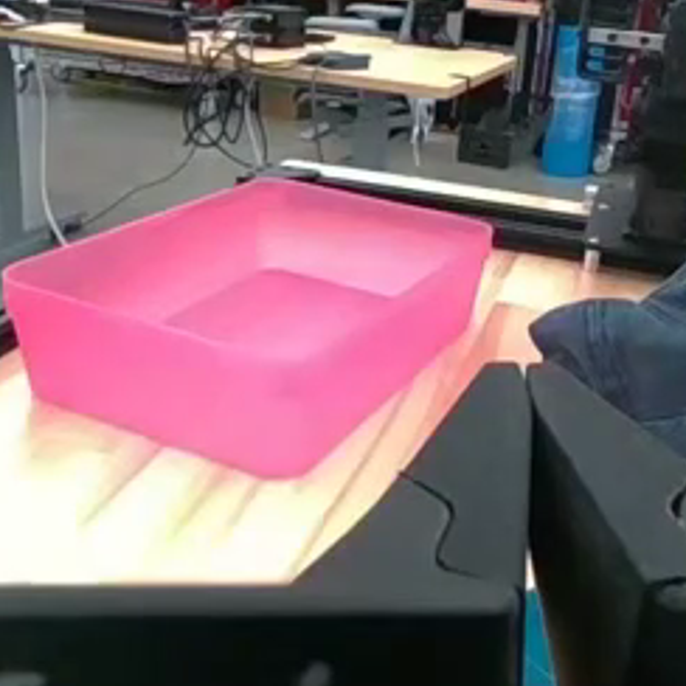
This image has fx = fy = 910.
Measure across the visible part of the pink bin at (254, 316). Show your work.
True span ≈ 24.4 cm
Edges: (7, 273), (434, 361)
Span in pixels = √((434 − 7)² + (361 − 273)²) = 436 px
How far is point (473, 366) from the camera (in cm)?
57.7
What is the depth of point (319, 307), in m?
0.635
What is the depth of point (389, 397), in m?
0.525
